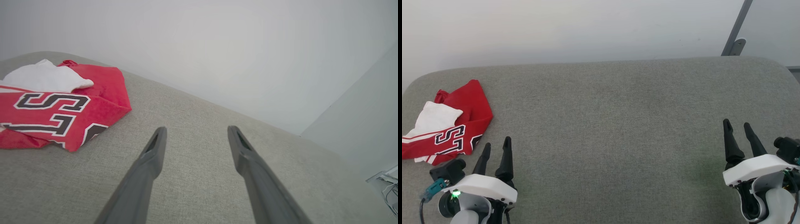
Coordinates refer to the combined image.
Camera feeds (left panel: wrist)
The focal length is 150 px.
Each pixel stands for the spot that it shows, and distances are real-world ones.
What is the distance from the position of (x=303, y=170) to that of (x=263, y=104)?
33.1 centimetres

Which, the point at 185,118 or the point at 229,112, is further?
the point at 229,112

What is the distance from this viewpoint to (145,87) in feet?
1.222

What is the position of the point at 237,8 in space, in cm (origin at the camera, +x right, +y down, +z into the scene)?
(11.4, -29.3, 44.0)

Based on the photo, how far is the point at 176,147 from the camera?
254mm

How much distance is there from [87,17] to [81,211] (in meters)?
0.509

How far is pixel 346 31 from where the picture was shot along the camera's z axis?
0.489m

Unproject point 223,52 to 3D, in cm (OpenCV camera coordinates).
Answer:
(8.3, -18.5, 50.9)

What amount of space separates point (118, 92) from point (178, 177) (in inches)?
7.38

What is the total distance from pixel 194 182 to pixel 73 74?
0.252 meters

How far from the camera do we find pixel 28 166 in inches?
6.28

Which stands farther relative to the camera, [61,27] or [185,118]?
[61,27]

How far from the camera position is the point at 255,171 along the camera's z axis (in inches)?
2.75

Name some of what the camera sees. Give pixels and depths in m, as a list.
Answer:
- garment (59,103): 0.177 m

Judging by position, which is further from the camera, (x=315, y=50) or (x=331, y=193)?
(x=315, y=50)

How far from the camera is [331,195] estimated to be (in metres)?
0.313

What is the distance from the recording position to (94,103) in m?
0.200

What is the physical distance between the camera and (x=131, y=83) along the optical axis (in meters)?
0.363
